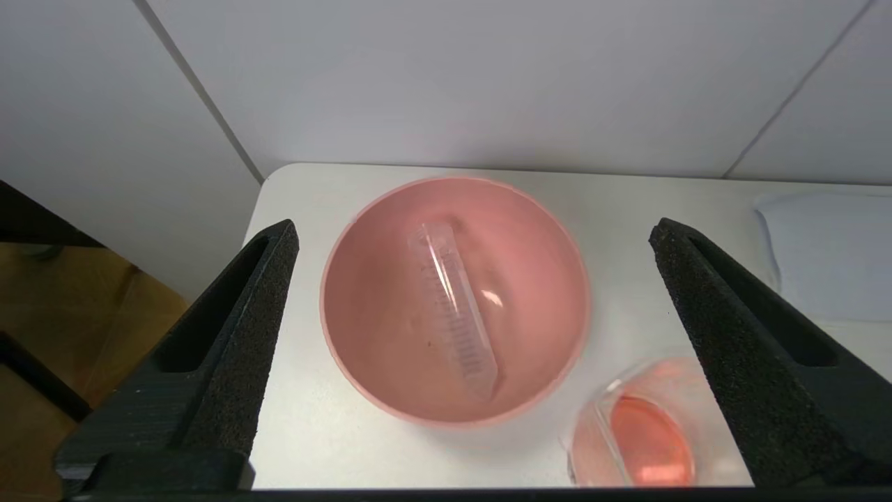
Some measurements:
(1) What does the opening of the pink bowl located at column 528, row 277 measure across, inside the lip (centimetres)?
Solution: 14.1
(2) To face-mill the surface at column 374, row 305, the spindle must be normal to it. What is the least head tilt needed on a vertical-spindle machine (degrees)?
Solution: 59
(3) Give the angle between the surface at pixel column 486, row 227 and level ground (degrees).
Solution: 58
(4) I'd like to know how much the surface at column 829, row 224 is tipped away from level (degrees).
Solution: 1
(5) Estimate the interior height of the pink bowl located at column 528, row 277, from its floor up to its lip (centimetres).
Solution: 6.6
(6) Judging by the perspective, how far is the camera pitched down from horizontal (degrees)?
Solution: 64
